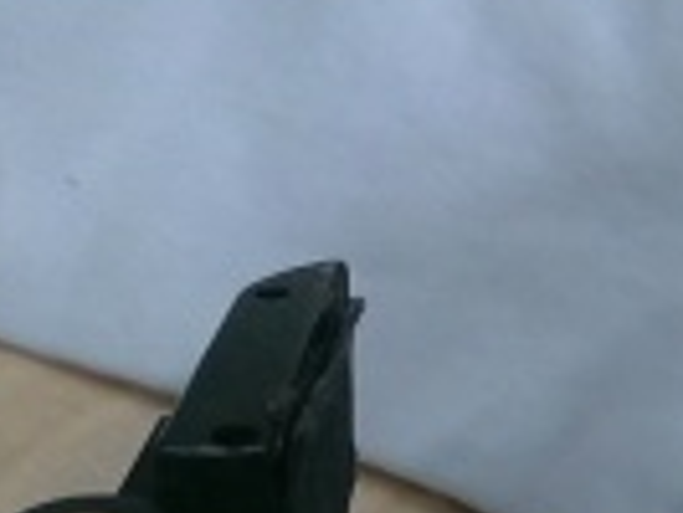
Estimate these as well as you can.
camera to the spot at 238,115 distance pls About 15.0 cm
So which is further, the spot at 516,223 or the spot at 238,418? The spot at 516,223
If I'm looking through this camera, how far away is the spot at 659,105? About 14.1 cm
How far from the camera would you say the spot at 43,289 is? About 13.8 cm
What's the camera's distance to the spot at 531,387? About 12.5 cm
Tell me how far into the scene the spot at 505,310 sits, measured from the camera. About 12.9 cm
